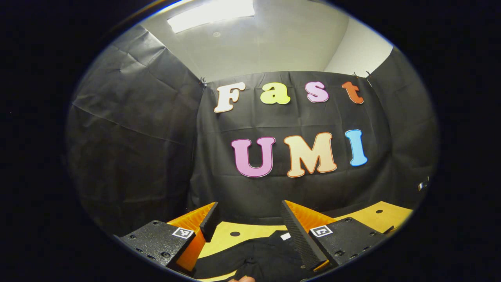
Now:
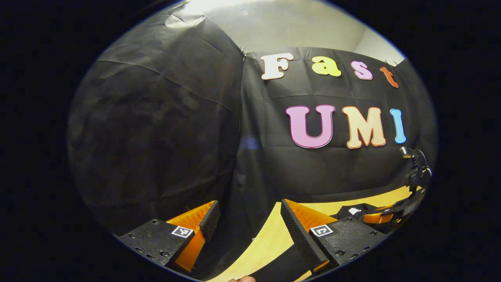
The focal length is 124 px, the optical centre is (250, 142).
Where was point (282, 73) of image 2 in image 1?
[231, 106]
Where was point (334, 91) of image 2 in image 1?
[279, 121]
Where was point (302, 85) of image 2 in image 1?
[247, 118]
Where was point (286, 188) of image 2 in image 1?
[235, 211]
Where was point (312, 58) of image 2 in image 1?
[263, 86]
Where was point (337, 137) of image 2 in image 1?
[278, 167]
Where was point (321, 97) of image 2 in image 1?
[264, 129]
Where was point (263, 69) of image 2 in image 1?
[217, 101]
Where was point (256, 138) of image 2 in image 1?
[208, 167]
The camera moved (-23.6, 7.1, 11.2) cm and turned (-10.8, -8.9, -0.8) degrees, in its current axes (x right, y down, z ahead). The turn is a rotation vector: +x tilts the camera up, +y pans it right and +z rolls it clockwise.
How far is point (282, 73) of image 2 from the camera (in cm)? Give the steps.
In image 1: (231, 106)
Lens distortion: too large to triangulate
Depth ≈ 79.0 cm
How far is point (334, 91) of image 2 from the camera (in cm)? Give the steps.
In image 1: (279, 121)
Lens distortion: too large to triangulate
Depth ≈ 62.2 cm
